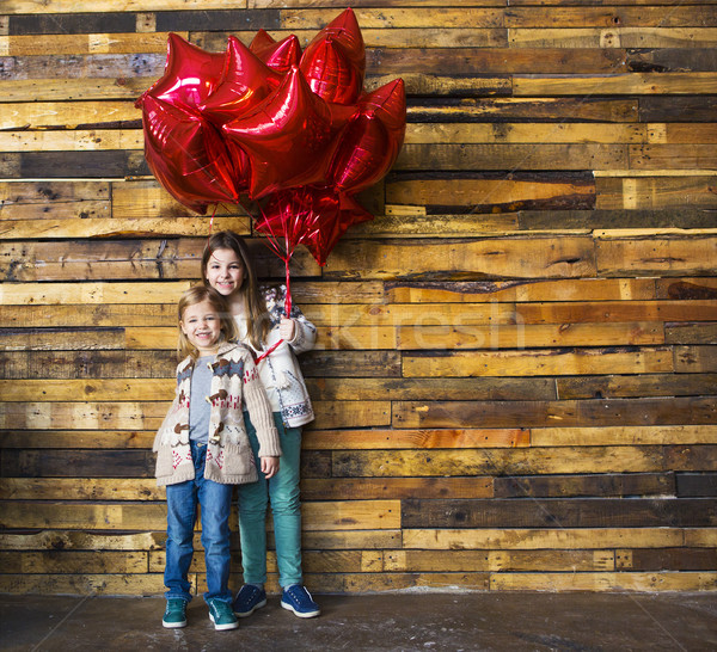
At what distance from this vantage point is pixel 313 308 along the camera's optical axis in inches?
101

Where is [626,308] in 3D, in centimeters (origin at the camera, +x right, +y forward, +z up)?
(116, 261, 7)

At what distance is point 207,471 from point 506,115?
1.93 metres

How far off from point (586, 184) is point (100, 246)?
2.13 m

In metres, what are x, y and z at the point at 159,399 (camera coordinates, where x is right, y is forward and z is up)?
(-0.85, 2.57, -0.31)

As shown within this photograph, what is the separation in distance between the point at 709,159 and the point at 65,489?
313 cm

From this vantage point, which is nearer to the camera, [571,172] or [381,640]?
[381,640]

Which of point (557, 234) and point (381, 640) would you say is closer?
point (381, 640)

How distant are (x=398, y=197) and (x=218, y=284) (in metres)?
0.87

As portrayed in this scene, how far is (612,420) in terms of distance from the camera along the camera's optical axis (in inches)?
101

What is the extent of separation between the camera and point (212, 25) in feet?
8.61

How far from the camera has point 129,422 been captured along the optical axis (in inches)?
101

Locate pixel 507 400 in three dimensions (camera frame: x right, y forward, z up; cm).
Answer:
(64, 258, -32)

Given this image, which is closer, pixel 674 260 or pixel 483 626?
pixel 483 626

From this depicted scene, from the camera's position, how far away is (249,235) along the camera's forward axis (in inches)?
102

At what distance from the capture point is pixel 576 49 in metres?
2.65

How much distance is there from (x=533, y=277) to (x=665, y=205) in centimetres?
67

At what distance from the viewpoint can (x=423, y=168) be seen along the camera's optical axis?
2.62 metres

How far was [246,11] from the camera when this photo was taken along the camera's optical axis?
2629 mm

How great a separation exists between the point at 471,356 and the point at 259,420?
95 cm

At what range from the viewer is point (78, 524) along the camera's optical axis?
2.56 metres
